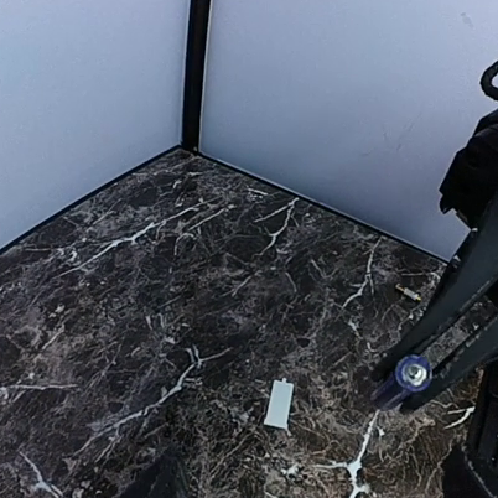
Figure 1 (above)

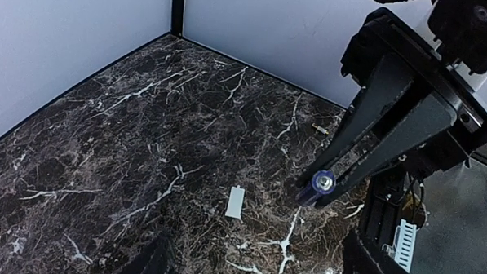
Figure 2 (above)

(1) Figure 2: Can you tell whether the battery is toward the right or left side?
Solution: right
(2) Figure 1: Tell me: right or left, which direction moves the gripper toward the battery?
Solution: right
